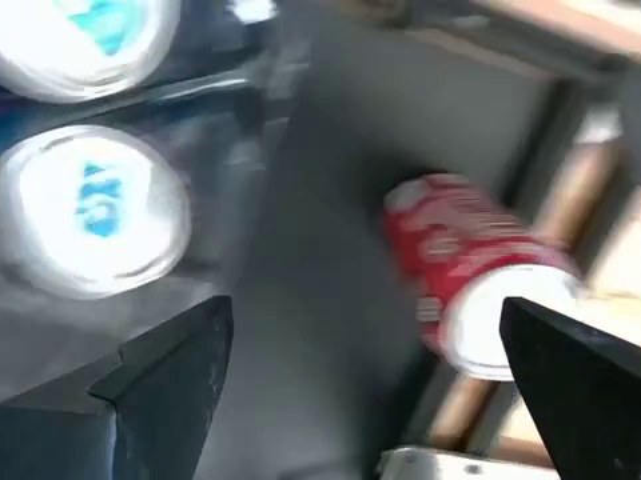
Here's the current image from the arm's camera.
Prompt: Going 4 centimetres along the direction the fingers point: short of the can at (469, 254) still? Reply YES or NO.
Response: YES

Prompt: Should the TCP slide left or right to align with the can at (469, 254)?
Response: Right for the can at (469, 254).

